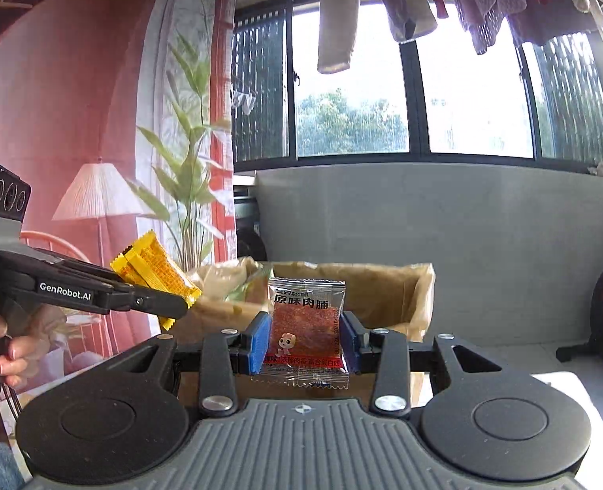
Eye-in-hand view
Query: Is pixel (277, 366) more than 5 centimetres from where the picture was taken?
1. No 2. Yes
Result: 2
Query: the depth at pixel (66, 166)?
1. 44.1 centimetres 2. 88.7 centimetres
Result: 1
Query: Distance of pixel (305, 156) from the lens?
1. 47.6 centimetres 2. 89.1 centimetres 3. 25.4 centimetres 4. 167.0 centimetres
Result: 4
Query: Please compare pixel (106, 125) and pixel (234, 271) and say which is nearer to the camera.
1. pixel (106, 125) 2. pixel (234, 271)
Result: 2
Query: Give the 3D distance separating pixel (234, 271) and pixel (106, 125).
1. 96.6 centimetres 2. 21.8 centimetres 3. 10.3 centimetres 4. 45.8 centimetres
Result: 4
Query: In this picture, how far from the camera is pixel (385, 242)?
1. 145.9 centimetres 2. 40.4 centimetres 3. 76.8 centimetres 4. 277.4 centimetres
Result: 1
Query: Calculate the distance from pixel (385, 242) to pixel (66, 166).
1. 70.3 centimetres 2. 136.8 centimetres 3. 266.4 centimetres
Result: 2
